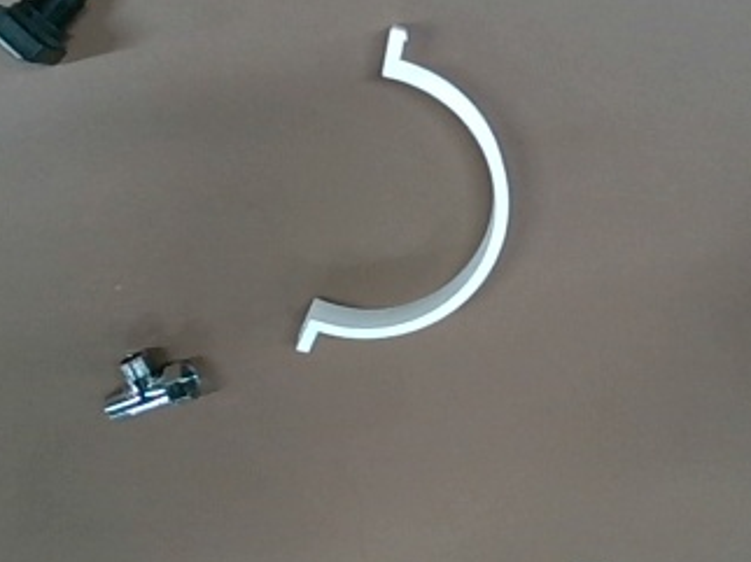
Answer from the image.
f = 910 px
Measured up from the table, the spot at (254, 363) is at 0.0 cm.
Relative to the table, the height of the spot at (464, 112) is 1.5 cm.
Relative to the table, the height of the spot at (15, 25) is 4.2 cm.
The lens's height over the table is 50.0 cm.
